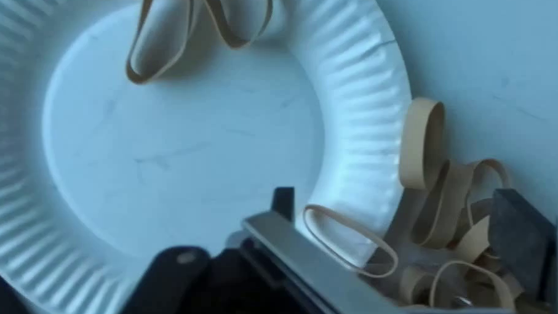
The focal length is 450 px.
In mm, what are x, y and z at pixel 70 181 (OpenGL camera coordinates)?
(-106, -13, -239)

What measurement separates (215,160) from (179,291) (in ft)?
0.49

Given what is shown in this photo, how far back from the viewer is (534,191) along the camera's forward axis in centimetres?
25.7

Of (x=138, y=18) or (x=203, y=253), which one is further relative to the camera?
(x=138, y=18)

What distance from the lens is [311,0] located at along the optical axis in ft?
0.70

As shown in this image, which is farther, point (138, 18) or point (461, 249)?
point (461, 249)

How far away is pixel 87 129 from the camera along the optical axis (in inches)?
9.20

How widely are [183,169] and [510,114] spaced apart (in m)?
0.18

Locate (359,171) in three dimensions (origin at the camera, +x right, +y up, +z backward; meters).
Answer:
(0.044, -0.008, -0.245)

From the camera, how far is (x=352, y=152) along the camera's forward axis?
9.52 inches

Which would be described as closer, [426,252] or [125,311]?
[125,311]

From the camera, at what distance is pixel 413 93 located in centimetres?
23.3

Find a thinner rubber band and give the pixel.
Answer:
(349,223)

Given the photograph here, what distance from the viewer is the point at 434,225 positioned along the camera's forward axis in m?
0.24

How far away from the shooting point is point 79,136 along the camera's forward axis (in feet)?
0.77

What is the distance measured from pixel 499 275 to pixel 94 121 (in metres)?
0.23

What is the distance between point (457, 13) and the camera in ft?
0.72

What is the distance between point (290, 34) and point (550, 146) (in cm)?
16.1
